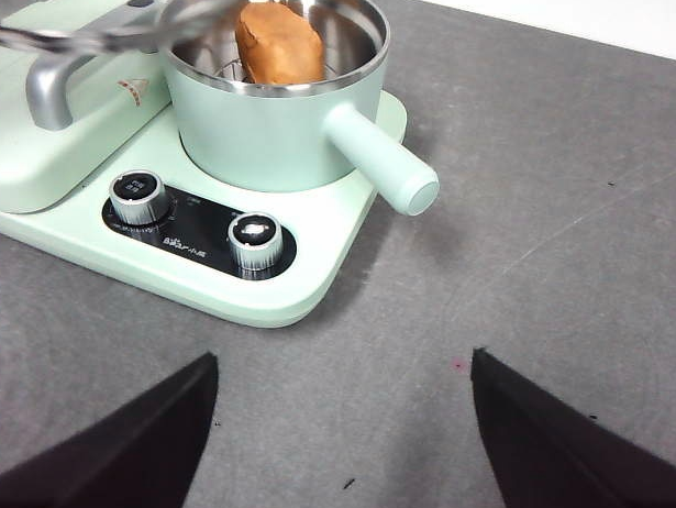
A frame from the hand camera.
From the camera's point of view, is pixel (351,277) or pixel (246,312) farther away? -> Pixel (351,277).
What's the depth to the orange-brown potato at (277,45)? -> ~336 mm.
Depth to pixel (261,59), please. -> ~346 mm.
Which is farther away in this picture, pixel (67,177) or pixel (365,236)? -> Pixel (365,236).
